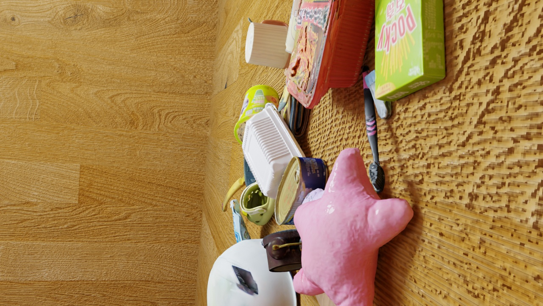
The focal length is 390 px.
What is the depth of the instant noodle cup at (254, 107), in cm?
87.4
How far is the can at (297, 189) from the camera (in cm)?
65.2
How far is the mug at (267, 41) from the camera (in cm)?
78.0
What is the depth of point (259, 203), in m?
0.85
